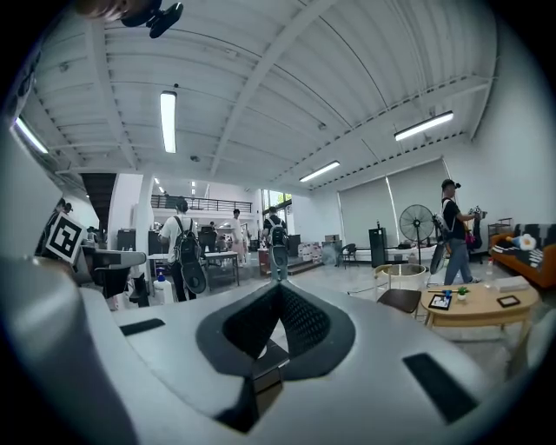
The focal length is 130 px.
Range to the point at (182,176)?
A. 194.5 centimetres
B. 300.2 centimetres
B
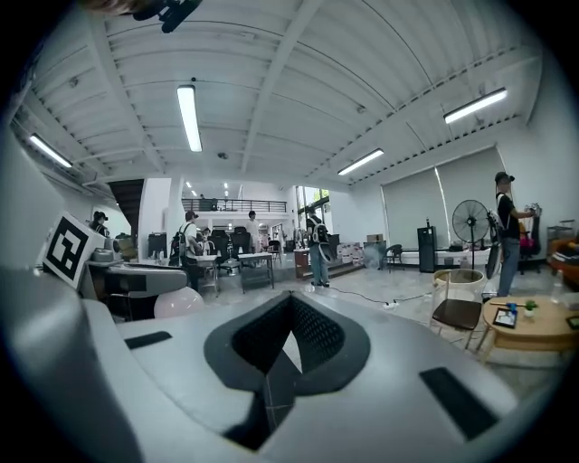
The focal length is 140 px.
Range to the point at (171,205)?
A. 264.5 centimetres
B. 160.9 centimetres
A
